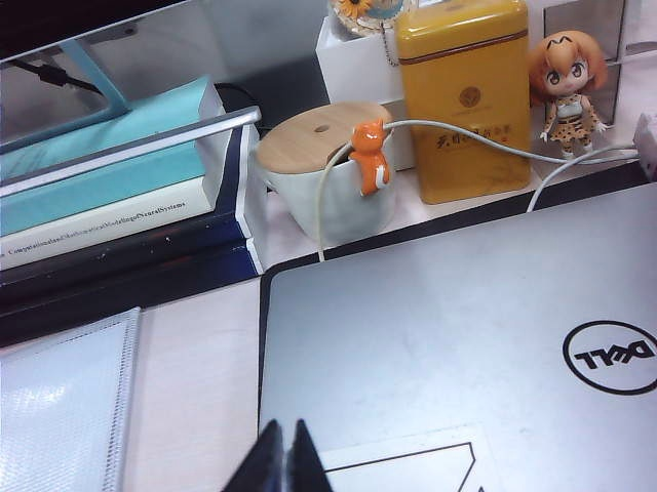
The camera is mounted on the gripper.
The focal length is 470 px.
Query: If the figurine at (570, 86) were stacked directly on top of the closed laptop at (462, 339), which way would the figurine at (570, 86) have to shift sideways in the image: right or left?
Result: left
Query: Swiping on a touchscreen showing this image from the figurine at (570, 86) straight over to the lidded mug at (333, 176), would the swipe go left or right?
Result: left
Query: Does moving the closed laptop at (462, 339) to the image centre require increasing its x-coordinate?
Result: no
